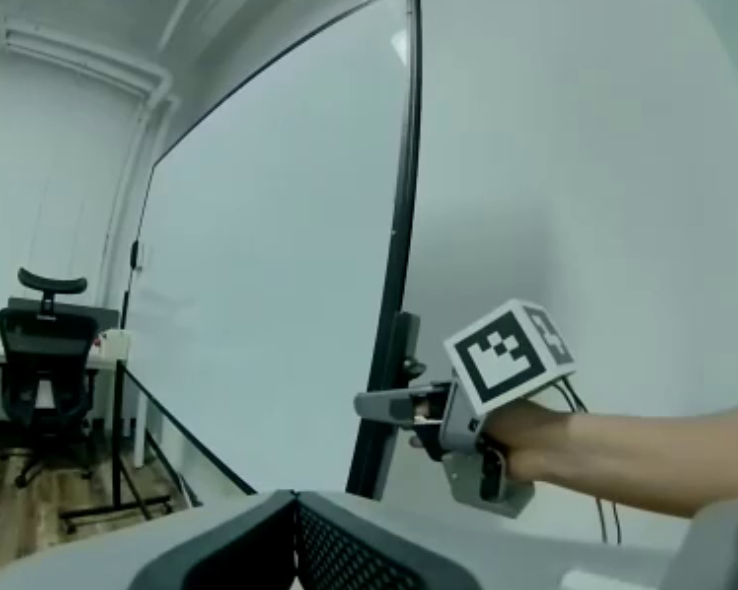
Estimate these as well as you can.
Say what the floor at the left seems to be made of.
Wood or wood-look planks
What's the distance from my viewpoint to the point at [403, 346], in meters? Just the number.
0.320
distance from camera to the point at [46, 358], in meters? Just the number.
0.923
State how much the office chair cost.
Can't tell from the photo
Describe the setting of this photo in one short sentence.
It is an indoor room that looks like an office, with pale walls and a large whiteboard.
